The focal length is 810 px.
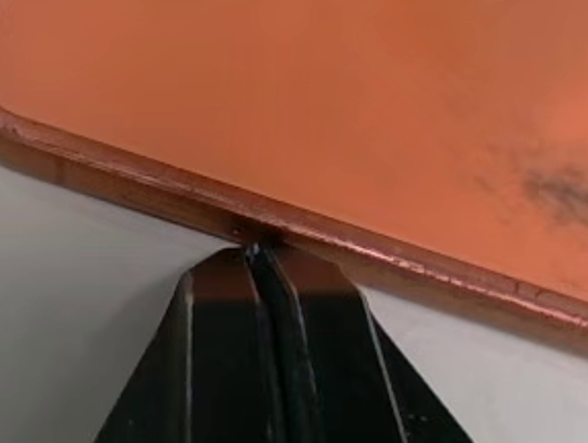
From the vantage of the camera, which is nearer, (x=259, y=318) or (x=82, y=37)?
(x=259, y=318)

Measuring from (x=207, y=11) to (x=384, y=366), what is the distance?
57 millimetres

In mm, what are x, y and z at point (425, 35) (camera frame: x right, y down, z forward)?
(18, -26, 115)

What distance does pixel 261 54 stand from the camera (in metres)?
0.106

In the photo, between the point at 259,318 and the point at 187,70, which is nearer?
the point at 259,318

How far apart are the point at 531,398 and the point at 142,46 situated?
0.066m

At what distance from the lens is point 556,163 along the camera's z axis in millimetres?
110

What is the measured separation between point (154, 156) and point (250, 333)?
32mm

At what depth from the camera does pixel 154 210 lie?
9.8 cm

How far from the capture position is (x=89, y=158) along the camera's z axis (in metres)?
0.095

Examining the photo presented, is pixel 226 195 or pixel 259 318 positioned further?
pixel 226 195

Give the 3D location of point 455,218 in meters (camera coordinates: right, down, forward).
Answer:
(0.020, 0.000, 0.102)

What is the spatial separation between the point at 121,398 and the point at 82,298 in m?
0.032

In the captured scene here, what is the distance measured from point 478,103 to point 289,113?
0.027 meters

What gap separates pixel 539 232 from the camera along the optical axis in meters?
0.104

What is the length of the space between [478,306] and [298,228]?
0.94 inches

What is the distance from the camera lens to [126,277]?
0.314 feet

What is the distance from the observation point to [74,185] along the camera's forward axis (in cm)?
9.9

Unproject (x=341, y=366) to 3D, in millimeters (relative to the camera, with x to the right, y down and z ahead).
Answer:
(4, 12, 69)

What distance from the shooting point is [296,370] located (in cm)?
6.8

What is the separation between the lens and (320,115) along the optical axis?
10.4cm
